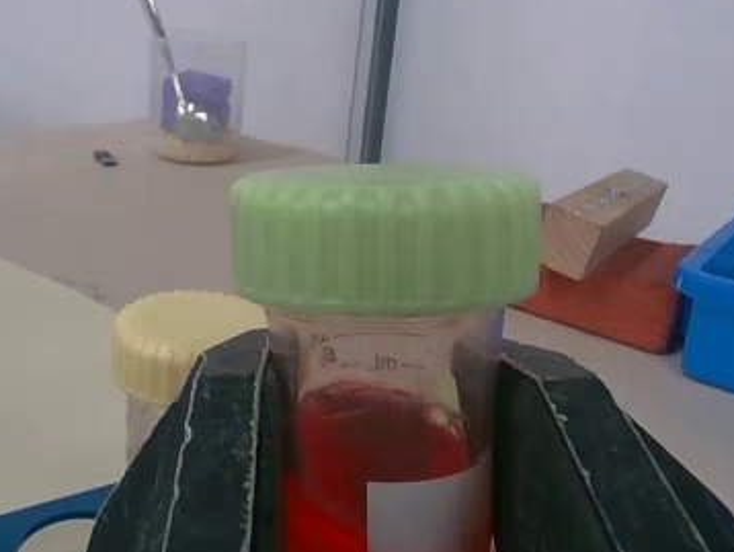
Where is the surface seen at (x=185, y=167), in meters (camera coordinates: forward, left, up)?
(0.737, 0.168, 0.100)

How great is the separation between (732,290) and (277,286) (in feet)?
1.22

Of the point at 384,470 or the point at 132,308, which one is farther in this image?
the point at 132,308

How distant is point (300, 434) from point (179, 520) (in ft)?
0.08

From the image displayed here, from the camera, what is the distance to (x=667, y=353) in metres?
0.45

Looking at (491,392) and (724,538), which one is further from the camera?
(491,392)

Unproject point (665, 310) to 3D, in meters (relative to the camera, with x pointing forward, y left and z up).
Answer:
(0.444, -0.159, -0.019)

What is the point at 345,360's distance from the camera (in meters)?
0.08

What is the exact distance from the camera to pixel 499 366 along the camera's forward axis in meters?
0.09

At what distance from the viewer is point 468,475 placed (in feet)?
0.27

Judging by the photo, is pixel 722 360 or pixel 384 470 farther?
pixel 722 360

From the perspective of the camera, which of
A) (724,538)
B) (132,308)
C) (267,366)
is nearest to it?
(724,538)

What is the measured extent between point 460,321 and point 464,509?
0.02 metres

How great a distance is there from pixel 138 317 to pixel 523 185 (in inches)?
4.37

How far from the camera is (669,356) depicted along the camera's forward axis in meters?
0.45

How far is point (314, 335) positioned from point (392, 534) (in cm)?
2.2

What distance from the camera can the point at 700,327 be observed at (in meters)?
0.41

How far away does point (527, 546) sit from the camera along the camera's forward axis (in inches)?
3.10

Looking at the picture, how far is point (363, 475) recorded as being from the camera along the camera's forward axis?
3.18 inches

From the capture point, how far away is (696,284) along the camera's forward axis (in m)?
0.41

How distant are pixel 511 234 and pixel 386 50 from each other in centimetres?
95.0

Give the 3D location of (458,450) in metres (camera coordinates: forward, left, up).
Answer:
(0.082, -0.009, -0.017)

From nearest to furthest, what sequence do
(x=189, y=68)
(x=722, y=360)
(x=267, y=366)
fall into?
1. (x=267, y=366)
2. (x=722, y=360)
3. (x=189, y=68)
